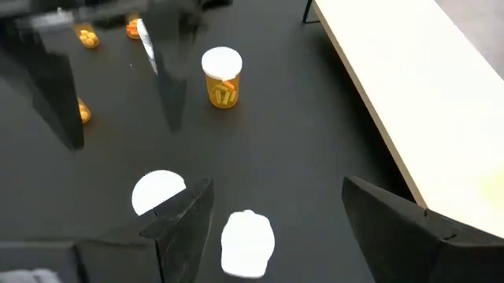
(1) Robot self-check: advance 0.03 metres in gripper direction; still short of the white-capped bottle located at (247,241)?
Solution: Yes.
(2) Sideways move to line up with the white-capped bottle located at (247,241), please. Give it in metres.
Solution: Left: 0.015 metres.
